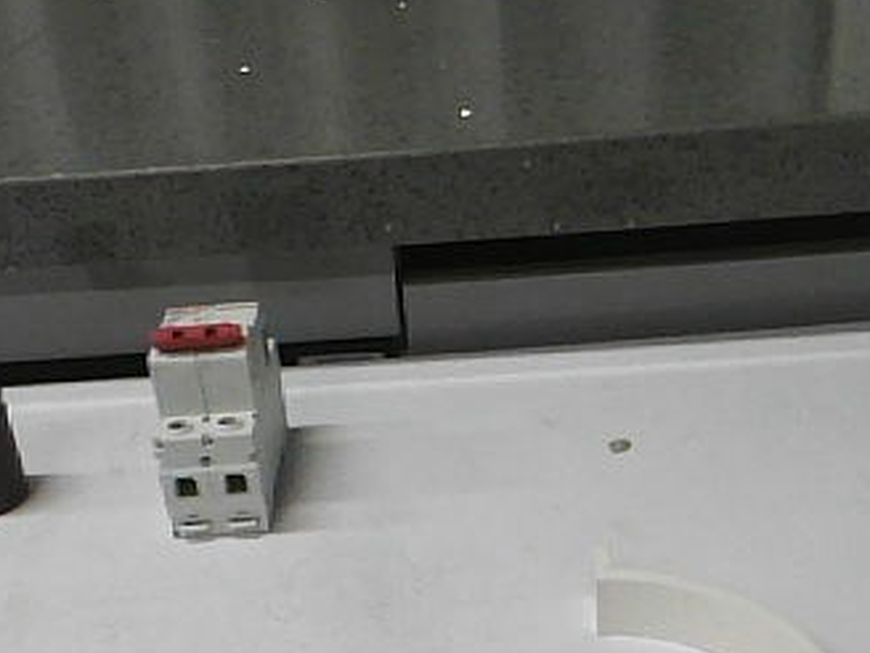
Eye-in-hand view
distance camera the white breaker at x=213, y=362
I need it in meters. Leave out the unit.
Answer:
0.451
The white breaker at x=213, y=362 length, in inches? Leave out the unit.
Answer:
3.2
